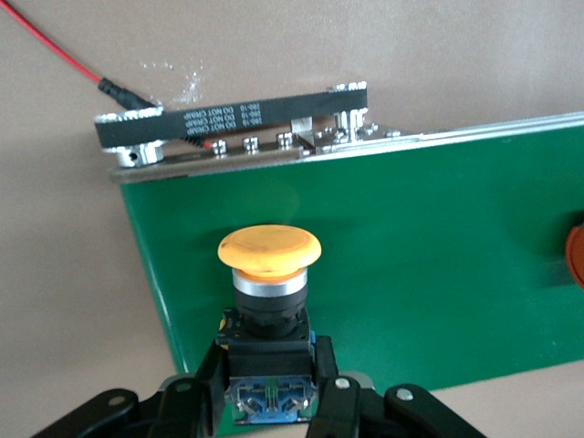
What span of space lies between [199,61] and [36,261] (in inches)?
6.22

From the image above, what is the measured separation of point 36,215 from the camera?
0.683 feet

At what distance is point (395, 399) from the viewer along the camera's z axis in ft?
0.348

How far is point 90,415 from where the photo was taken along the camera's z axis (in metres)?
0.100

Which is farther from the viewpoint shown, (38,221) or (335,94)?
(38,221)

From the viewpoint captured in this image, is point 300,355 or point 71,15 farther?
point 71,15

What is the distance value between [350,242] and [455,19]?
0.149 metres

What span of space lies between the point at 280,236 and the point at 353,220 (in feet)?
0.136

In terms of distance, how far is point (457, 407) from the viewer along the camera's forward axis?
1.074 ft

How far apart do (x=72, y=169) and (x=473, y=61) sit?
247 mm

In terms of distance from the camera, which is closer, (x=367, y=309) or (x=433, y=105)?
(x=367, y=309)

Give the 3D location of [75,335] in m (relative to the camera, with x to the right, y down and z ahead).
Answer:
(-0.150, 0.077, 0.240)

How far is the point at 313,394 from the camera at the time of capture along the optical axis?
0.140m

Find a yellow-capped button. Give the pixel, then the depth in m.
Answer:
(269, 256), 0.124 m

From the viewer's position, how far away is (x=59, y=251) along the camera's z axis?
21.8cm

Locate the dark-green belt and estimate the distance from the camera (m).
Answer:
(411, 275), 0.179 m

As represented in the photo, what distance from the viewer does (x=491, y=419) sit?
342mm

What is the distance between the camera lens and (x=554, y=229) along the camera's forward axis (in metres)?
0.182

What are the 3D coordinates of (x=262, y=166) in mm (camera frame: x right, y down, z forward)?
(-14, -24, 149)
